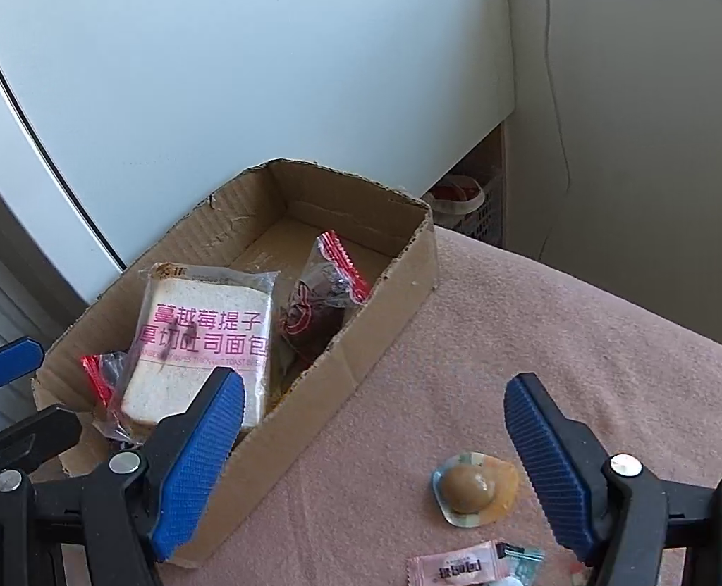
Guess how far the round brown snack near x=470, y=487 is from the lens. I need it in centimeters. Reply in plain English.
From the viewpoint of this photo, the round brown snack near x=470, y=487 is 19.2 centimetres away.

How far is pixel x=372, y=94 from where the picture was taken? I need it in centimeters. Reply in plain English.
The distance from the camera to pixel x=372, y=94 is 41.9 centimetres.

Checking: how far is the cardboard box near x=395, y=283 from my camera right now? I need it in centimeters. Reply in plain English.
Looking through the camera, the cardboard box near x=395, y=283 is about 23.7 centimetres away.

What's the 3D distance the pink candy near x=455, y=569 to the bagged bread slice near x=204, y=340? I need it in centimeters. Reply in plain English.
The distance of the pink candy near x=455, y=569 from the bagged bread slice near x=204, y=340 is about 17.7 centimetres.

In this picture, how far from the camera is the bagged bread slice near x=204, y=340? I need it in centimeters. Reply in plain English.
Along the camera's viewing axis, the bagged bread slice near x=204, y=340 is 22.8 centimetres out.

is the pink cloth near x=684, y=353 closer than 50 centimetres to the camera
yes

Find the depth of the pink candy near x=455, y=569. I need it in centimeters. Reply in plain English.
From where the picture was taken, the pink candy near x=455, y=569 is about 17.6 centimetres away.

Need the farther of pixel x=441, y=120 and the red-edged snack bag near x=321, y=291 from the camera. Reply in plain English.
In terms of distance to the camera, between pixel x=441, y=120 and the red-edged snack bag near x=321, y=291 the larger belongs to pixel x=441, y=120.

